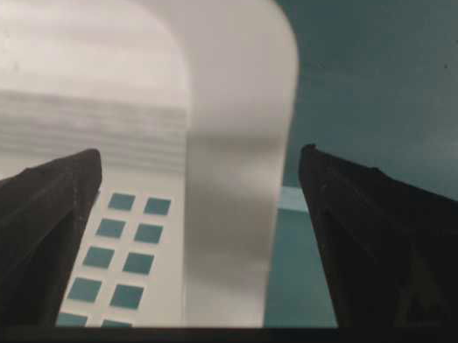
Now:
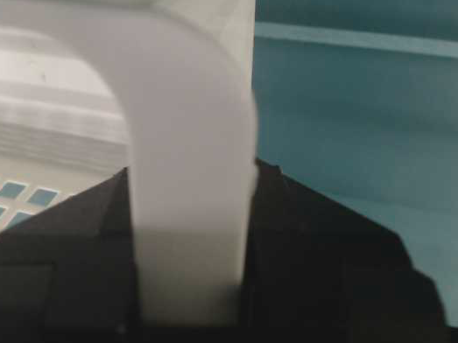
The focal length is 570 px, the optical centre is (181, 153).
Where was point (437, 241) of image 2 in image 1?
out of view
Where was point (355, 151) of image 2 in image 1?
out of view
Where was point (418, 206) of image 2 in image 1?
out of view
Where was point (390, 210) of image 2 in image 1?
out of view
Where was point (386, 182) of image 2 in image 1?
out of view
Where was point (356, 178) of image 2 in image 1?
out of view
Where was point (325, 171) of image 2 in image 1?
out of view
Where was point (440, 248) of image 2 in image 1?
out of view
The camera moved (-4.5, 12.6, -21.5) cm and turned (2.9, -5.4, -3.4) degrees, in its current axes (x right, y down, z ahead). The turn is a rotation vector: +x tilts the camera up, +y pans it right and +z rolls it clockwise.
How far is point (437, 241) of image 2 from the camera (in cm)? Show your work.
In image 1: out of view, so can't triangulate
Estimated depth ≈ 50.6 cm
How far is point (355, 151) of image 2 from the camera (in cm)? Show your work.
In image 1: out of view, so can't triangulate
Estimated depth ≈ 49.0 cm
